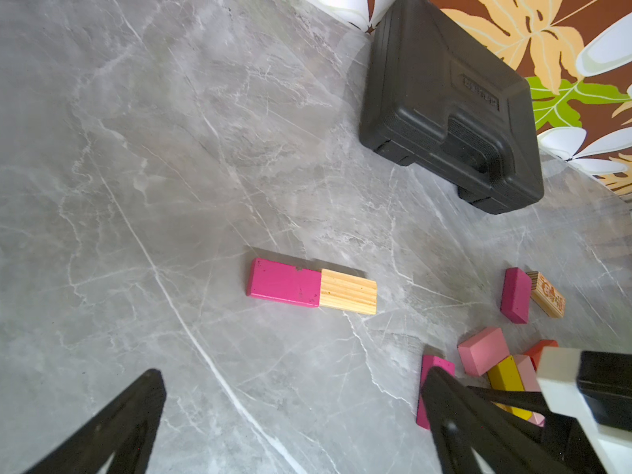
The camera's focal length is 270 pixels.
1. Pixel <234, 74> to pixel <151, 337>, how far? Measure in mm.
233mm
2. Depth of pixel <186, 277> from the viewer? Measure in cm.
19cm
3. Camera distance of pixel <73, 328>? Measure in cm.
16cm
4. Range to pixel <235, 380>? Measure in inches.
8in
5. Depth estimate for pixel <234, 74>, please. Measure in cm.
26cm
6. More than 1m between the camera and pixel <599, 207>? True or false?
false
